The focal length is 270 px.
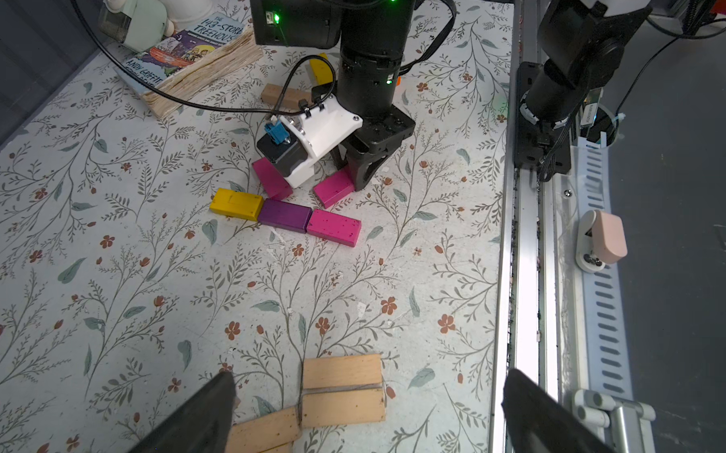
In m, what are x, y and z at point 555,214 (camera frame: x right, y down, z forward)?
(0.240, -0.014, 0.333)

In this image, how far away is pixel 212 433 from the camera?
82 millimetres

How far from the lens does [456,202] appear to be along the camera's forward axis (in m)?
0.346

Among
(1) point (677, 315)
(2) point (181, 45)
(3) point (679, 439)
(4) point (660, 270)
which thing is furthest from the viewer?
(2) point (181, 45)

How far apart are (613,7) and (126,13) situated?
0.612 metres

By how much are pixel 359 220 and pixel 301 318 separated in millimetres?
122

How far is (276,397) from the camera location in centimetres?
26.1

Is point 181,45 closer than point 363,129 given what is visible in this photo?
No

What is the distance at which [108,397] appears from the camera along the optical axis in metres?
0.265

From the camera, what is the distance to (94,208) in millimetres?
355

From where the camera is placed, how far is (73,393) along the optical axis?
0.876 feet

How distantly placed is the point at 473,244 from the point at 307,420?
0.804ft

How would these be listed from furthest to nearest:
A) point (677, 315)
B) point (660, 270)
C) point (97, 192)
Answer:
point (97, 192) > point (660, 270) > point (677, 315)

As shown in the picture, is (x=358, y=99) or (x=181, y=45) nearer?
(x=358, y=99)

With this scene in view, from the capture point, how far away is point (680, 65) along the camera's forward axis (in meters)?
0.439

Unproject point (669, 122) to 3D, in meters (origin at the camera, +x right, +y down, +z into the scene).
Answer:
(0.450, -0.144, 0.390)

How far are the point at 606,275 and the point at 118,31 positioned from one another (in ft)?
2.423

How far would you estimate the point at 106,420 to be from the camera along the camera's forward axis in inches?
10.12

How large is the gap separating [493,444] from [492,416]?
21 mm

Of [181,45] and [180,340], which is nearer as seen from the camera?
[180,340]

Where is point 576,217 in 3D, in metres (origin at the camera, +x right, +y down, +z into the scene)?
(0.264, -0.010, 0.331)

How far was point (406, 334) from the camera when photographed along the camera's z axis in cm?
28.1

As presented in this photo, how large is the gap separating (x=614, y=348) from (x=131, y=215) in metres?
0.571
